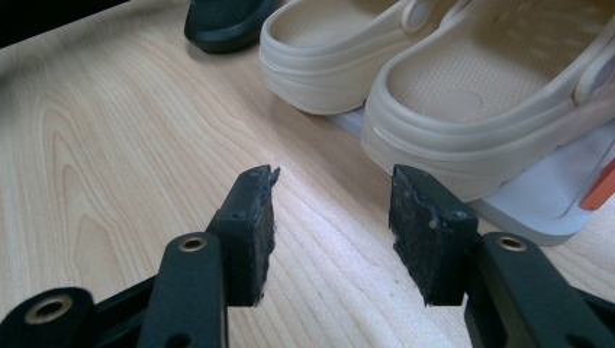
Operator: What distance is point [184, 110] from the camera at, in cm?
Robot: about 27.0 cm
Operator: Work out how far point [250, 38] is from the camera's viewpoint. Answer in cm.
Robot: about 31.1 cm
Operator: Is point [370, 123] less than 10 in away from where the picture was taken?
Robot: yes
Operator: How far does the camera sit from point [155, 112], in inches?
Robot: about 10.8 in
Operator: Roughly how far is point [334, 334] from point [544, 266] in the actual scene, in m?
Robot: about 0.116 m
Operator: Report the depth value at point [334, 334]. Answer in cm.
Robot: about 15.4 cm
